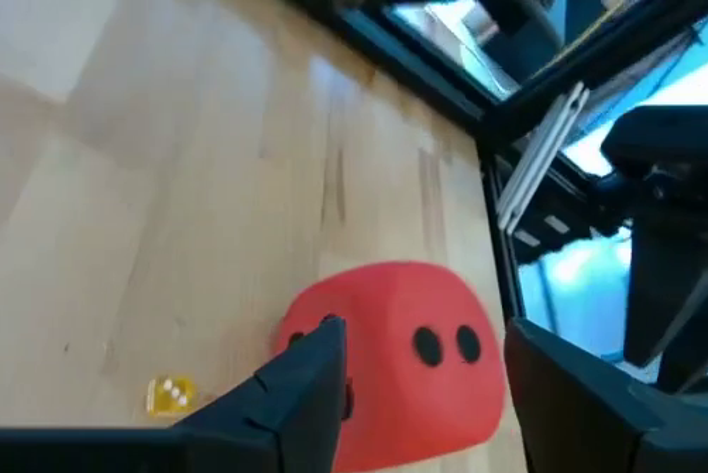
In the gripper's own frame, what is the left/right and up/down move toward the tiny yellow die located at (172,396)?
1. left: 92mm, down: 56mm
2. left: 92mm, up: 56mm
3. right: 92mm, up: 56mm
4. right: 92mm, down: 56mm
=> 1
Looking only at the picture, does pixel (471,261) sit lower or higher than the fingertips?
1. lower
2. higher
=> 2
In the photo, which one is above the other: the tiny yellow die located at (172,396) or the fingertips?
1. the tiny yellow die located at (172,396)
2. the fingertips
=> 2
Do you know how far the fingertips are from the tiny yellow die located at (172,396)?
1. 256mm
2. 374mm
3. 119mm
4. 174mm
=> 3
